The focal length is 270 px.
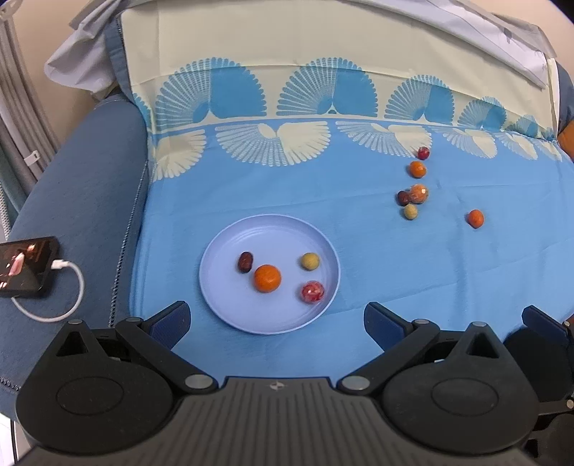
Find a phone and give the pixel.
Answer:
(25, 267)

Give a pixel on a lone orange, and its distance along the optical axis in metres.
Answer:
(475,218), 0.425 metres

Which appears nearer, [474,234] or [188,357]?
[188,357]

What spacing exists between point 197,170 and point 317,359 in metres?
0.439

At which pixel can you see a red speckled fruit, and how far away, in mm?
(312,291), 344 mm

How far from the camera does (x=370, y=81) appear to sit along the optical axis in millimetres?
579

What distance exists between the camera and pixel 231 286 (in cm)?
37.1

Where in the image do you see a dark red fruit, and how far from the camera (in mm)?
(245, 262), 381 mm

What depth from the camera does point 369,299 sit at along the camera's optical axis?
0.361m

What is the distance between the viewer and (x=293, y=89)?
22.41 inches

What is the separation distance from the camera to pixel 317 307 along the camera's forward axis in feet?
1.146

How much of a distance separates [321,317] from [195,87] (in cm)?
54.0

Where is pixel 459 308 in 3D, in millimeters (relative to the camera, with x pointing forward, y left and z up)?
(337, -280, -108)

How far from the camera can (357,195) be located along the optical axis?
19.40 inches

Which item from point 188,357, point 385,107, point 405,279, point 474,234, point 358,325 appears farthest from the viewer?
point 385,107

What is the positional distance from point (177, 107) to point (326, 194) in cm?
39.2

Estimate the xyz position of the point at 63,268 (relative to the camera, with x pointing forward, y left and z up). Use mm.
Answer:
(229, 247, -33)

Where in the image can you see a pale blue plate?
(215, 287)

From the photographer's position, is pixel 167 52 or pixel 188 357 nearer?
pixel 188 357

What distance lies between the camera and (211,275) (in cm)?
37.7

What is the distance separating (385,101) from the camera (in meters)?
0.618

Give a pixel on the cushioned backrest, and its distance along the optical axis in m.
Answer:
(323,82), 0.570 m

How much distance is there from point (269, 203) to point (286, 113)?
276mm
